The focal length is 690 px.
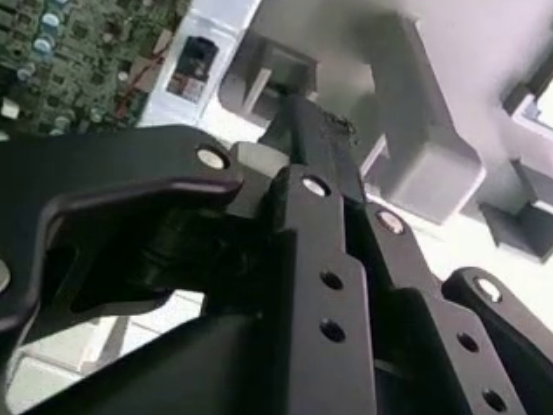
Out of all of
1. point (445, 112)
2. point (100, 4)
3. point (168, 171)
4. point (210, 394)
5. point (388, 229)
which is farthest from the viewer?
point (100, 4)

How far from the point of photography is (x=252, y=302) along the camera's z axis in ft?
0.334

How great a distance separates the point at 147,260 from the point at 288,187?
26mm

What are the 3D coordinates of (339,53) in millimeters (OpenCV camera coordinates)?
(33, -82, 363)

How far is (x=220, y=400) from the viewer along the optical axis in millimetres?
77

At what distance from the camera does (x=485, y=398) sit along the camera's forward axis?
0.087 meters

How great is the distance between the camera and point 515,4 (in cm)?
34.6

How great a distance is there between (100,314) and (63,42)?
0.277m

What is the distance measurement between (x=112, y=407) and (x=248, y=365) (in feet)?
0.065

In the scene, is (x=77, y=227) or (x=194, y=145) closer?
(x=77, y=227)

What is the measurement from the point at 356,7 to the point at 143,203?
27.7cm

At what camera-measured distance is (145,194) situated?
0.319 feet

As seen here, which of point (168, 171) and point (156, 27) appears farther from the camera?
point (156, 27)

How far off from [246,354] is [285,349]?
1.1 centimetres

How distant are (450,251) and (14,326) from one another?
0.402 metres

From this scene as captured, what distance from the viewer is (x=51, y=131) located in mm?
379

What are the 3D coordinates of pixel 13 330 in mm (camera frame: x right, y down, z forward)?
(-26, 12, 68)

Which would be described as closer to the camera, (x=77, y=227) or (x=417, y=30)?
(x=77, y=227)

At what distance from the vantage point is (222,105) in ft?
1.265

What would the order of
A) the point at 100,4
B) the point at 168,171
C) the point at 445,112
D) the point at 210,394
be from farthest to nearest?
the point at 100,4 > the point at 445,112 > the point at 168,171 > the point at 210,394

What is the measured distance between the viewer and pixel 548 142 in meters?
0.390

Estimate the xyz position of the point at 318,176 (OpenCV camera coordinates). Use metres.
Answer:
(0.007, -0.006, 0.124)

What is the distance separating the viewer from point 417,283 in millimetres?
111
